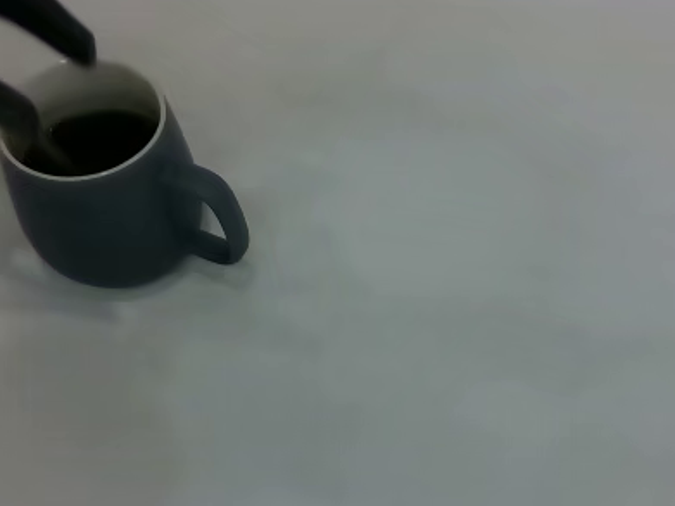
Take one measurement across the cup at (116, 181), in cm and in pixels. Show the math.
True size: about 9.7 cm
Edge pixels: (31, 244), (182, 134)
Apparent size = sqrt((182 - 31)^2 + (244 - 134)^2) = 187 px
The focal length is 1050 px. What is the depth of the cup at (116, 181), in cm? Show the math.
Distance = focal length * true size / apparent size = 1050 * 9.7 / 187 = 54.5 cm
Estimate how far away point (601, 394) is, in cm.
54.3
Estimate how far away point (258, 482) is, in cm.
51.4
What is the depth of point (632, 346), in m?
0.56
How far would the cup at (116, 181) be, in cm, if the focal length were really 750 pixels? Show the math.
Distance = focal length * true size / apparent size = 750 * 9.7 / 187 = 38.9 cm
